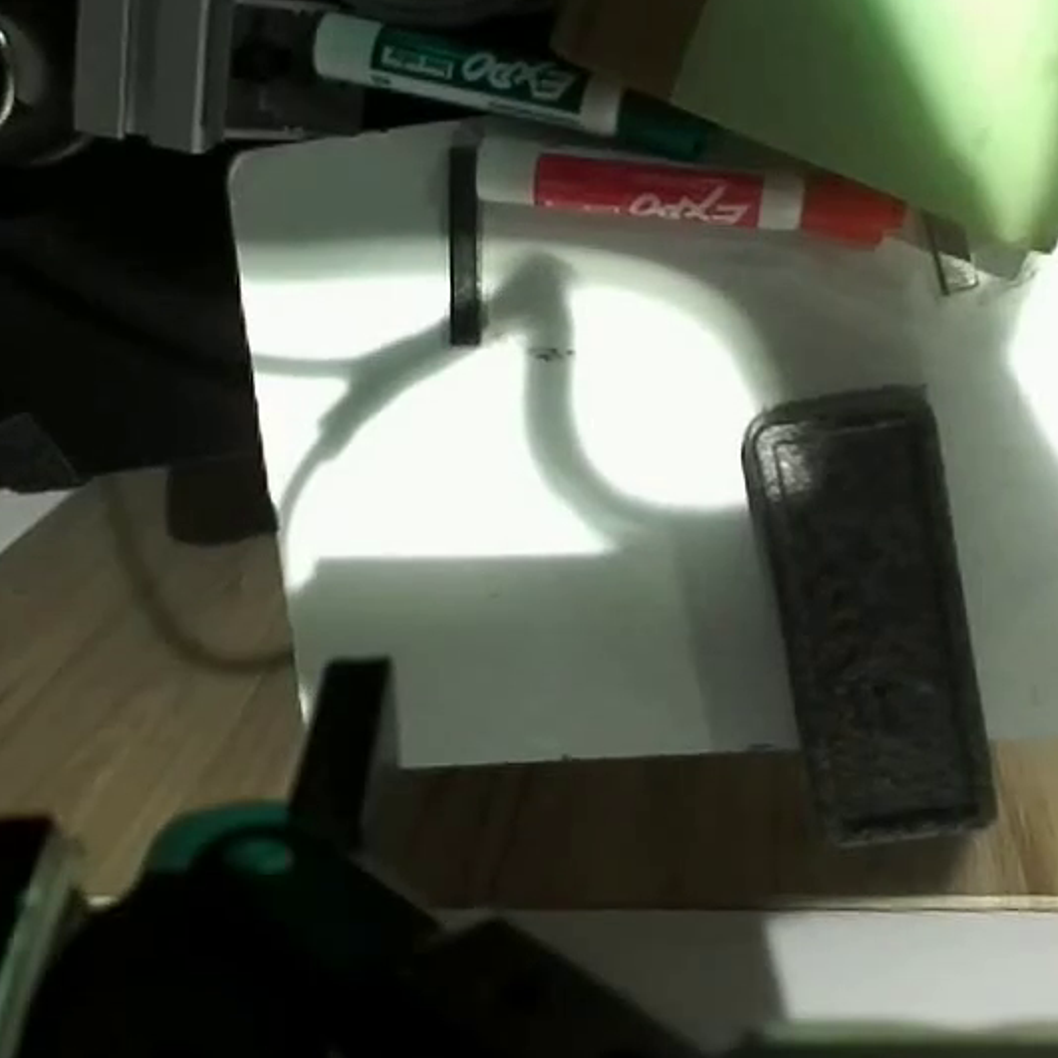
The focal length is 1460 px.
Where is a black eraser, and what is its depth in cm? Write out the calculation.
Pixel: (869, 616)
Opposite edges: (831, 395), (904, 840)
Size in the image = sqrt((904 - 831)^2 + (840 - 395)^2) = 451 px
True size ≈ 13.6 cm
Depth = focal length * true size / size in the image = 1460 * 13.6 / 451 = 44.0 cm
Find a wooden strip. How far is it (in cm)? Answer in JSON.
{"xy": [560, 833], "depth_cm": 73.5}
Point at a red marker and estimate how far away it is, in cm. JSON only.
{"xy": [660, 192], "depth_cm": 42.1}
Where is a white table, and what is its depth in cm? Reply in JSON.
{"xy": [540, 656], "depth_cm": 46.5}
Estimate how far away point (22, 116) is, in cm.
45.9
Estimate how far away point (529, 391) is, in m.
0.45
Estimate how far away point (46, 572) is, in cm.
116.8
